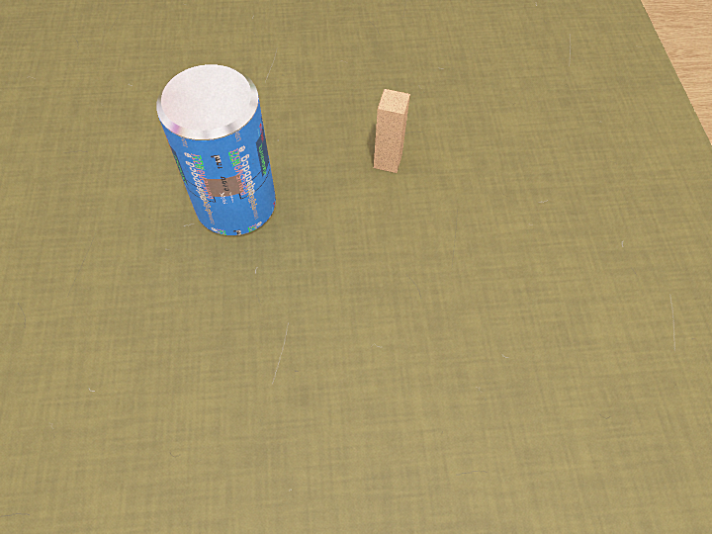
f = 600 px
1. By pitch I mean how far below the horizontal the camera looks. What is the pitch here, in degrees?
Roughly 61°
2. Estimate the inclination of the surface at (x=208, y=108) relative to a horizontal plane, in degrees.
Roughly 0°
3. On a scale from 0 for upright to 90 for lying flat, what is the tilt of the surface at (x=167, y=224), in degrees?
Roughly 90°
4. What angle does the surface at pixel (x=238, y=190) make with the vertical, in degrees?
Roughly 0°
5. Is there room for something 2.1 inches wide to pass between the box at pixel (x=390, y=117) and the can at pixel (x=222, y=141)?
Yes
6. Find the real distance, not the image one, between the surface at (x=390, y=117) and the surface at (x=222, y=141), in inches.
Roughly 5.5 inches
